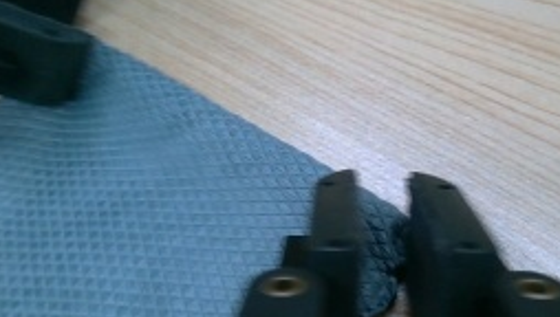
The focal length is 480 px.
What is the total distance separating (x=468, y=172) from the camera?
114 millimetres

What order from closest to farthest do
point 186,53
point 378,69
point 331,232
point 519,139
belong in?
point 331,232 < point 519,139 < point 378,69 < point 186,53

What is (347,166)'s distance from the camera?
0.405 ft

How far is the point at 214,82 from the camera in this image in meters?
0.15

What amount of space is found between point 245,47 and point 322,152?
4.8cm

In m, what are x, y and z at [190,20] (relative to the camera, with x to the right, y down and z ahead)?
(-0.028, -0.045, 0.166)

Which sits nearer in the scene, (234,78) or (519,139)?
(519,139)

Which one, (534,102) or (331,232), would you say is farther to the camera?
(534,102)

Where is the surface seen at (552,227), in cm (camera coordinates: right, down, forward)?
(6.3, 1.6, 10.2)

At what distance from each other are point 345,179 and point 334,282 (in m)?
0.03

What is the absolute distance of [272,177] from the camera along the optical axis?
10.9cm

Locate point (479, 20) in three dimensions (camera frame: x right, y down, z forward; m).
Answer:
(0.060, -0.041, 0.140)

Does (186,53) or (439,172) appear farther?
(186,53)

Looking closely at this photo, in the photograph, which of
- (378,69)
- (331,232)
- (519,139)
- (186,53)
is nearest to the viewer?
(331,232)

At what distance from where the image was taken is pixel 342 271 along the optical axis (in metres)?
0.07

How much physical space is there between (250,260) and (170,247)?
0.71 inches

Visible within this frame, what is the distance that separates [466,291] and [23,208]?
102mm

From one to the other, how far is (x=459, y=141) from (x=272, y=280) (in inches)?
2.87

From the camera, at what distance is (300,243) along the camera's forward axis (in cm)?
8.4

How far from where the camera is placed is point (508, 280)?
0.212ft

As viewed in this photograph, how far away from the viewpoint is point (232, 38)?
6.21 inches

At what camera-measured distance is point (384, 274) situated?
9.1 cm
